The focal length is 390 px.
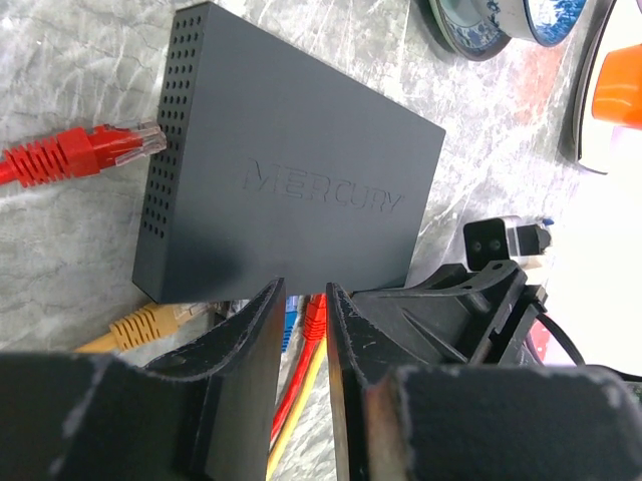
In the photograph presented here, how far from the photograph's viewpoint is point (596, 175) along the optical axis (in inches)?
24.61

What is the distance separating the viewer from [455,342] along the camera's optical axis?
0.24m

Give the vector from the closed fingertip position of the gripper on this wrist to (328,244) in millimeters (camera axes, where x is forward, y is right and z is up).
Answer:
(36, 10, 17)

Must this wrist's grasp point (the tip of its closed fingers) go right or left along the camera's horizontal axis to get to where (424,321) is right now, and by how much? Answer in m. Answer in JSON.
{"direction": "right", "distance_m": 0.068}

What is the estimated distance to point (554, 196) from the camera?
52.1 cm

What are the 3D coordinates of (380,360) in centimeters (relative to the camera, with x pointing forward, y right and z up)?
(7.9, 1.2, -2.4)

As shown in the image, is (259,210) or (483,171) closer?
(259,210)

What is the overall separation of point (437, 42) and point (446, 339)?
7.31 inches

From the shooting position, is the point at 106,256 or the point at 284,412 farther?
the point at 284,412

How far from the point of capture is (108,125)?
0.13 meters

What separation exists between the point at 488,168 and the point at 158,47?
297 mm

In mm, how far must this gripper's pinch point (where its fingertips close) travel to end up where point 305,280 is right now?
31

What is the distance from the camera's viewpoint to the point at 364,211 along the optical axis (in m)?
0.20

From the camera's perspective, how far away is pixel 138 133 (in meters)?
0.13

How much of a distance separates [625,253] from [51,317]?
28.71 inches

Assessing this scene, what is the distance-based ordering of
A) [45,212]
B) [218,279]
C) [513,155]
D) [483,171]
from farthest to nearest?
[513,155]
[483,171]
[218,279]
[45,212]

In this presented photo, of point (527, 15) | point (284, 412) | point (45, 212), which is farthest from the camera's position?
point (284, 412)

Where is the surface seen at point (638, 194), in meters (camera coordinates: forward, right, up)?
(0.588, 0.483, 0.073)

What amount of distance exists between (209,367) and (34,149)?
0.09m

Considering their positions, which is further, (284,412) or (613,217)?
(613,217)

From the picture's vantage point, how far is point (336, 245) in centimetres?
18.9

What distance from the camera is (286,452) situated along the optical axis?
0.819 feet

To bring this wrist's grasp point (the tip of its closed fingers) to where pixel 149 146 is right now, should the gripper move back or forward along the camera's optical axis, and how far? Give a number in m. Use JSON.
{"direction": "back", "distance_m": 0.020}

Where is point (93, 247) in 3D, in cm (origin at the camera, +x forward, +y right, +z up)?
(13.7, -7.9, -0.1)

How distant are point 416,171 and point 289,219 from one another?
9.3 centimetres

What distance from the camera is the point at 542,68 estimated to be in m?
0.38

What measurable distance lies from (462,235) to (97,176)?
29.7 centimetres
